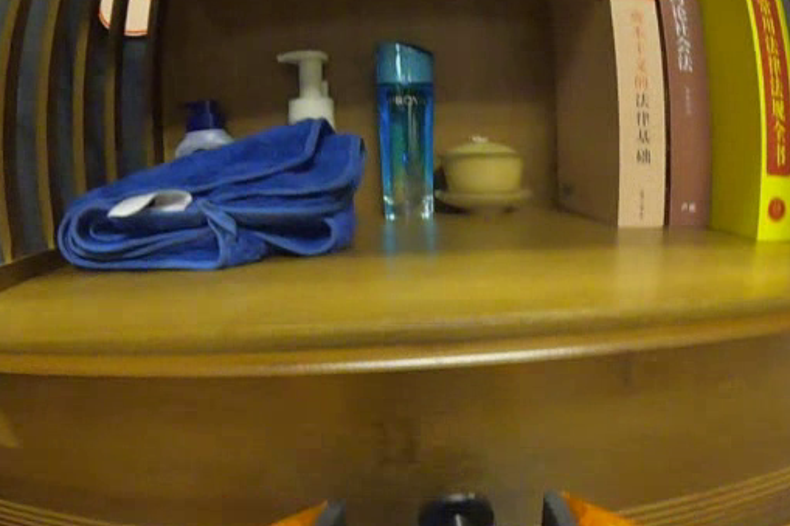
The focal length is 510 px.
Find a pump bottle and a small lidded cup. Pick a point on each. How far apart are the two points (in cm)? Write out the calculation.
Pump bottle: pixel (309, 89), depth: about 43.5 cm
Small lidded cup: pixel (485, 169), depth: about 42.1 cm
Offset in the image plane: about 19.3 cm
Depth offset = 43.5 - 42.1 = 1.4 cm
Total distance = sqrt(offset in the image plane^2 + depth offset^2) = sqrt(19.3^2 + 1.4^2) = 19.4 cm
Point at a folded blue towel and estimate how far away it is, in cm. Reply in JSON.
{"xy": [219, 211], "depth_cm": 24.9}
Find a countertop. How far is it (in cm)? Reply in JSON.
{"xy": [422, 295], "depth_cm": 20.1}
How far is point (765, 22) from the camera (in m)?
0.252
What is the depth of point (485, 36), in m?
0.460
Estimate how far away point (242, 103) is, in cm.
45.9
